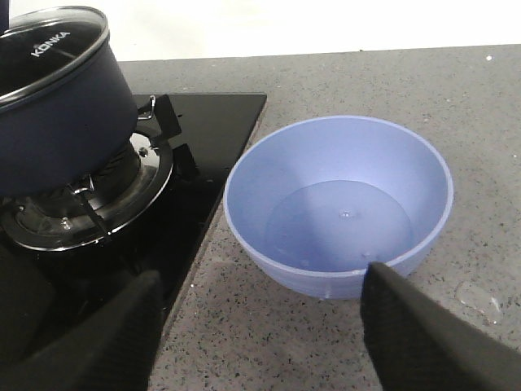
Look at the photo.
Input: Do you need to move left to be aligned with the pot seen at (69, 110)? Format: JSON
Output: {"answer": true}
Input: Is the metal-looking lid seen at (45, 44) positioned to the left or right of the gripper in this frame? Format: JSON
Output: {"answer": "left"}
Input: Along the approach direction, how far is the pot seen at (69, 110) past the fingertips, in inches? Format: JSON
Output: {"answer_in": 8}
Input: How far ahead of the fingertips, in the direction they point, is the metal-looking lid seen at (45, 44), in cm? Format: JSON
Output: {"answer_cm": 22}
